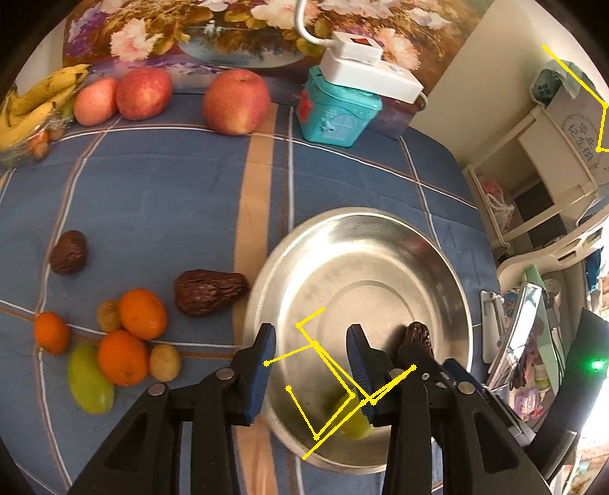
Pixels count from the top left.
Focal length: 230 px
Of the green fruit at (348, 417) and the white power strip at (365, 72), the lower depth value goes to the green fruit.
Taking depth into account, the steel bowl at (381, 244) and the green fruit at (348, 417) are 16.1 centimetres apart.
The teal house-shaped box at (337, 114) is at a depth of 21.7 centimetres.
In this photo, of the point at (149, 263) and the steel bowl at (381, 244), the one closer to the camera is the point at (149, 263).
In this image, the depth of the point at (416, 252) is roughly 22.8 centimetres.
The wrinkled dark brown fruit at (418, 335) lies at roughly 19.6 centimetres from the camera.
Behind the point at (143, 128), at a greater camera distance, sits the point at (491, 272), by 13.4 centimetres.
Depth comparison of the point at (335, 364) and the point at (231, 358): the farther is the point at (335, 364).
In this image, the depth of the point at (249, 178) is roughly 20.3 centimetres.
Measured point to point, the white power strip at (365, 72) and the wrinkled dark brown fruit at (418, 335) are 26.7 centimetres apart.
